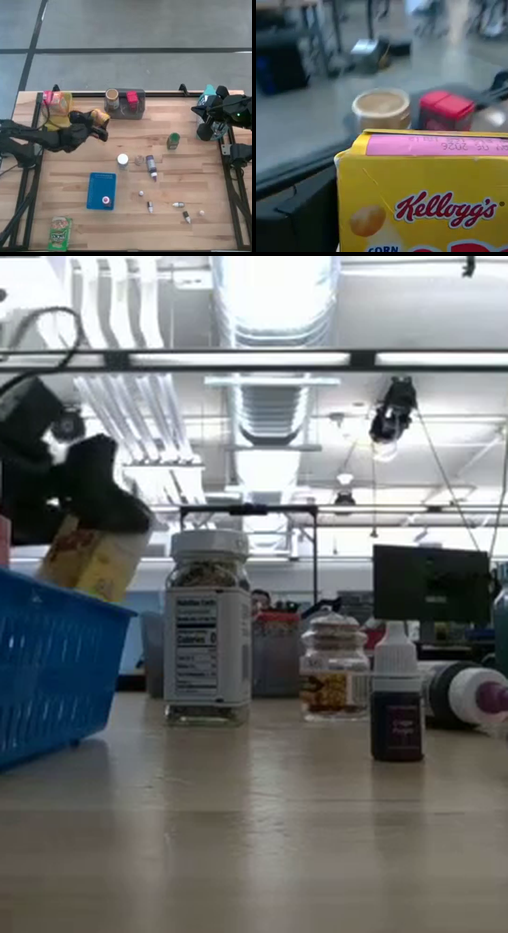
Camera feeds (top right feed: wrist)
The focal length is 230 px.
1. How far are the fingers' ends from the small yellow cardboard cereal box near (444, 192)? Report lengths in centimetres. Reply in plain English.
The separation between the fingertips and the small yellow cardboard cereal box near (444, 192) measures 3.5 cm.
